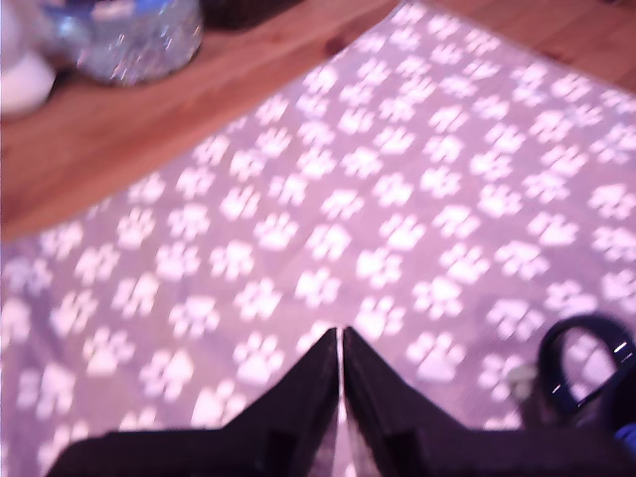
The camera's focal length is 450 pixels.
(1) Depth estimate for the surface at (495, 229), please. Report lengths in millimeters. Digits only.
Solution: 343
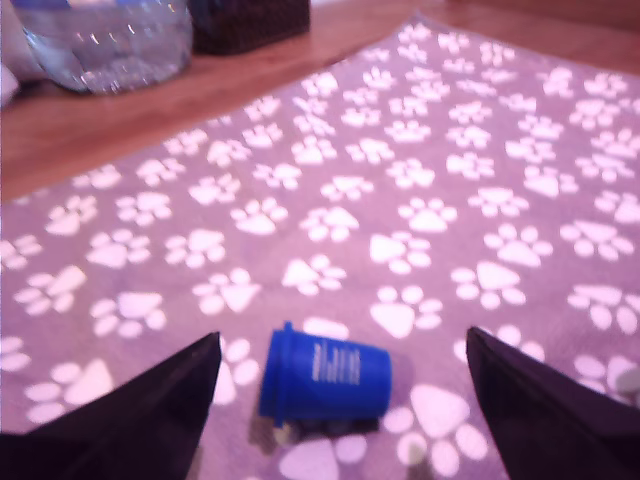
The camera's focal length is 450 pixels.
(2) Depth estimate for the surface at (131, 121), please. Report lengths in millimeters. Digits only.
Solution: 376
